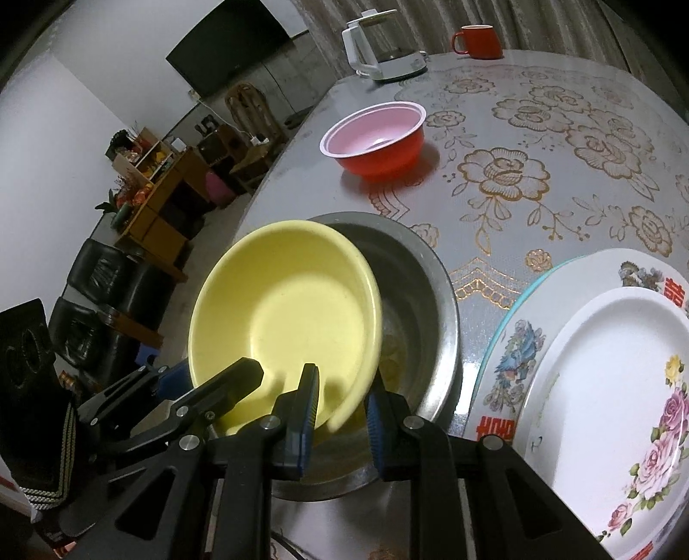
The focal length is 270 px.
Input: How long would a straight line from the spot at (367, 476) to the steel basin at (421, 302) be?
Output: 0.089 m.
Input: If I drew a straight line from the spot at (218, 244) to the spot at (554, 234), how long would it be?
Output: 2.405 m.
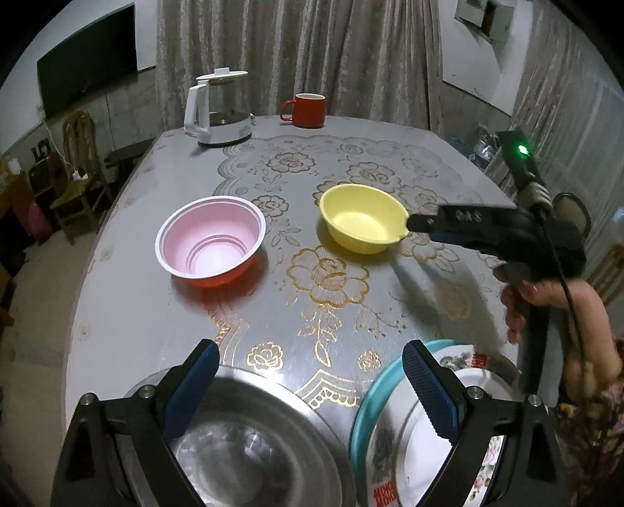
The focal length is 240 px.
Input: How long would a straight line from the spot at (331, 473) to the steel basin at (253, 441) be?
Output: 0.075 m.
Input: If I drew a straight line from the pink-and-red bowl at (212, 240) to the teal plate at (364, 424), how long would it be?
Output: 0.256 m.
